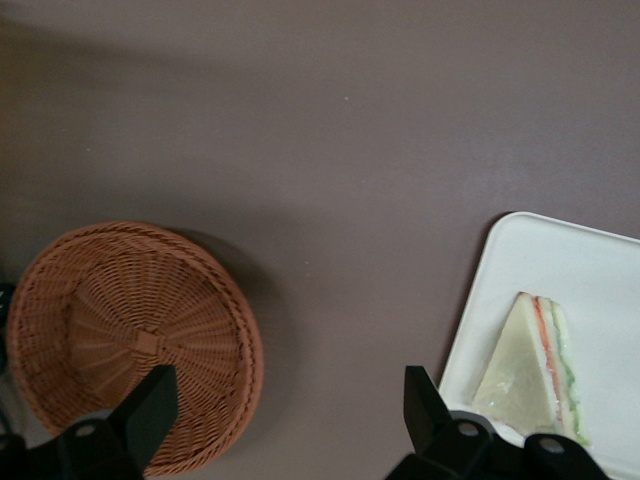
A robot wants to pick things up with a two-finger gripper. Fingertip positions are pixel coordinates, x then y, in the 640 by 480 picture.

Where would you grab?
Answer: [[514, 397], [601, 395]]

